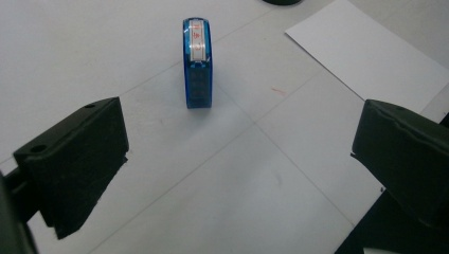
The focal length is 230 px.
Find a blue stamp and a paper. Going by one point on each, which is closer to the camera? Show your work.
Blue stamp: at (196, 64), depth ~ 15.4 cm
Paper: at (371, 52), depth ~ 24.2 cm
Comparison: 15.4 < 24.2
Closer to the camera: blue stamp
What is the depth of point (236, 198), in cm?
16.7
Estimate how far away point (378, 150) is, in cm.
7.7
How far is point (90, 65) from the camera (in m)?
0.208
